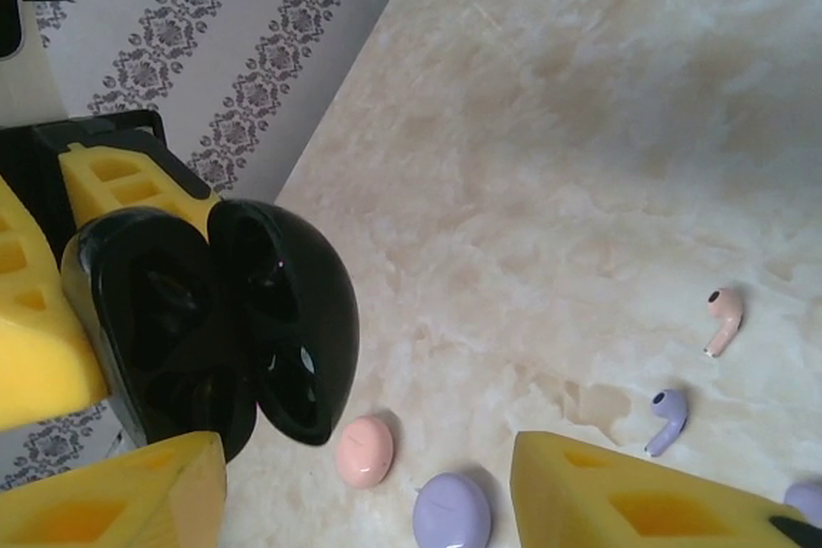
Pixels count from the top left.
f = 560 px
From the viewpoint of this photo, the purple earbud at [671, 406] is 25.9 centimeters away.
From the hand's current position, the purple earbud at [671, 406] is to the right.
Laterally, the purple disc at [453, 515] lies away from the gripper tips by 4.8 centimeters right.
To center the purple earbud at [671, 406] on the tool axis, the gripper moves 14.2 centimeters right and 10.7 centimeters down.
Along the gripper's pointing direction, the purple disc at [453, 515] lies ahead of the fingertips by 14.4 centimeters.
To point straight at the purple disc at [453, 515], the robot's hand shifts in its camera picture down.
